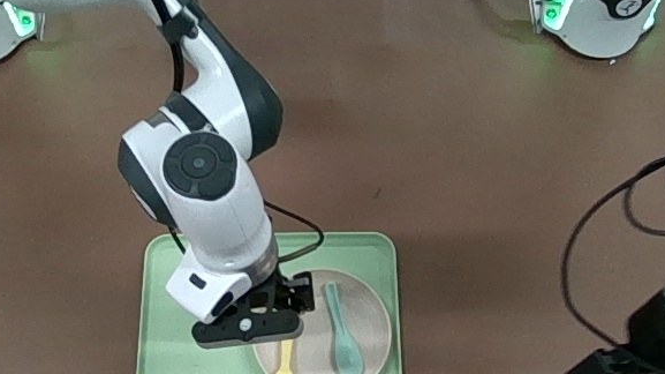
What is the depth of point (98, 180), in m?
1.225
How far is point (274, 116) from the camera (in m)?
0.779
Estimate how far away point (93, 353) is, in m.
1.123
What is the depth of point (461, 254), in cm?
116.2
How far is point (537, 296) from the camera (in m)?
1.136
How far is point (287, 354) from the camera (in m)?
1.097
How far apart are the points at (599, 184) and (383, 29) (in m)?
0.445
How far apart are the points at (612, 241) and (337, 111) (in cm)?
47.8
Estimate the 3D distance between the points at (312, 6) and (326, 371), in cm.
65.5
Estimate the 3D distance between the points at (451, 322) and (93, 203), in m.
0.586
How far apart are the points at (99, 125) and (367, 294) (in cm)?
53.1
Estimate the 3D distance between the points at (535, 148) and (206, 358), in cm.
62.4
